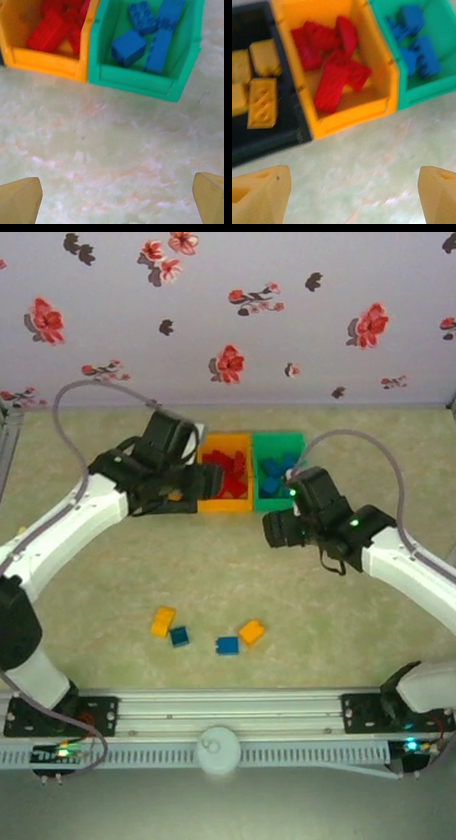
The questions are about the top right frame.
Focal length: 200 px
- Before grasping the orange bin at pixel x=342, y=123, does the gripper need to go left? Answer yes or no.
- yes
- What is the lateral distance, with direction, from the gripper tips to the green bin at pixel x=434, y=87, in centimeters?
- right 11.6 centimeters
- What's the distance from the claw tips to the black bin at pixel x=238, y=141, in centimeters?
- 23.5 centimeters
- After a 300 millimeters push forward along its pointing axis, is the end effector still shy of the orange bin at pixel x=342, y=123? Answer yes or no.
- no
